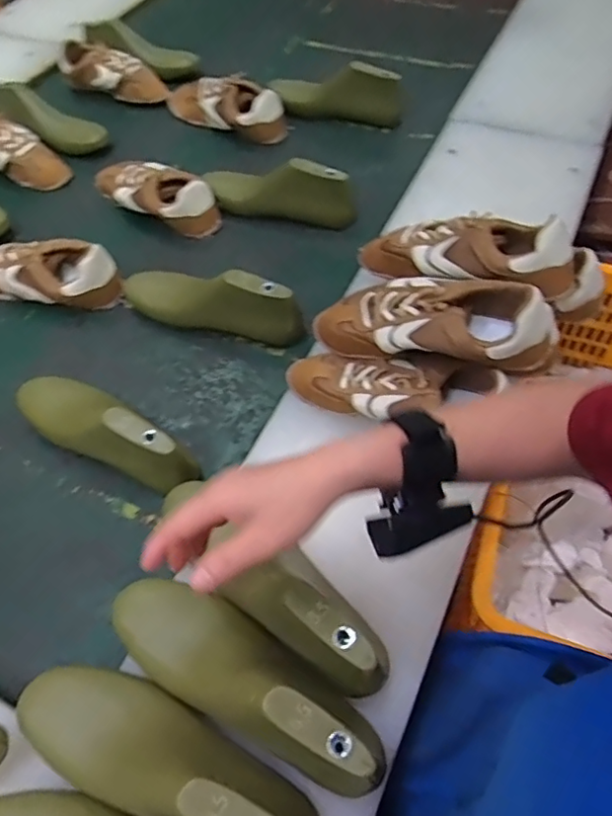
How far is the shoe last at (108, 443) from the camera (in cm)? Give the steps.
Opposite edges: (17, 389), (201, 477)
True size across the view: about 23.2 cm
Apparent size = sqrt((201 - 17)^2 + (477 - 389)^2) = 204 px
Focal length: about 580 px
Distance = focal length * true size / apparent size = 580 * 23.2 / 204 = 66.0 cm
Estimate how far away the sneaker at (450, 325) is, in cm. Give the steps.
Opposite edges: (318, 314), (558, 341)
True size across the view: about 25.2 cm
Apparent size = sqrt((558 - 318)^2 + (341 - 314)^2) = 242 px
Distance = focal length * true size / apparent size = 580 * 25.2 / 242 = 60.4 cm
